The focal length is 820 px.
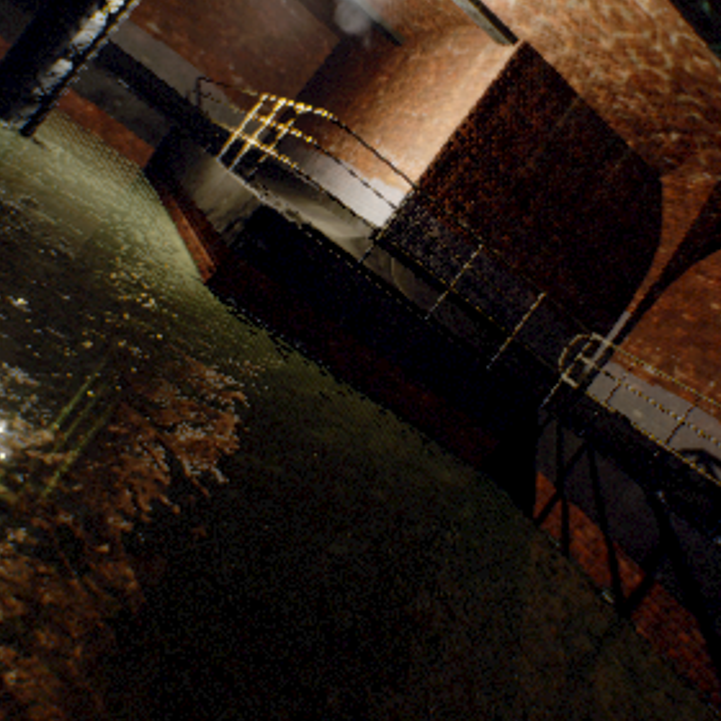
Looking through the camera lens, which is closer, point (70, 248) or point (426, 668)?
point (426, 668)

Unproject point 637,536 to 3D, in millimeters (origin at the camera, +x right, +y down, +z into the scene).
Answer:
(3149, 1932, 9497)

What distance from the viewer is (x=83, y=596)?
9.92 meters

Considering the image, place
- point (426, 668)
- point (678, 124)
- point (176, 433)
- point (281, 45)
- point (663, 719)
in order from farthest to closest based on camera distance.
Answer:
point (281, 45)
point (678, 124)
point (426, 668)
point (176, 433)
point (663, 719)

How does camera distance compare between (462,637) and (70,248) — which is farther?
(70,248)

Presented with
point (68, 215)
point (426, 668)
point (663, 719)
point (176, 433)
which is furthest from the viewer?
point (68, 215)

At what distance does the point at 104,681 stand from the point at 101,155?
1227cm

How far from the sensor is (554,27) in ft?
37.7

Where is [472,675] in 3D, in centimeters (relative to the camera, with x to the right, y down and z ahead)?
(139, 372, 1054)

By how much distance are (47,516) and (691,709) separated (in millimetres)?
7122

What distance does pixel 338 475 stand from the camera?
37.1 ft

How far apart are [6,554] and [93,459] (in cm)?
130

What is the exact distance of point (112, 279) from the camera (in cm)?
1427

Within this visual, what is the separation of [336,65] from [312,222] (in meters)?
9.74

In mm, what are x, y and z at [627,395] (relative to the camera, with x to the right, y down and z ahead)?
(4531, 524, 13884)

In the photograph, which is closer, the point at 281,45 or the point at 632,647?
the point at 632,647

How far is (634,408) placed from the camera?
44.7 feet

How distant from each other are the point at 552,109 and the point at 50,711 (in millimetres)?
10406

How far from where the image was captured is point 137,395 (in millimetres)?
10053

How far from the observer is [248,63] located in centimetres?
2060

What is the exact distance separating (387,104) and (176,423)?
8.11 m

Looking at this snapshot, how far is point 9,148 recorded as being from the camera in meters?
10.5

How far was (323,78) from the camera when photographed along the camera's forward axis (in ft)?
66.5
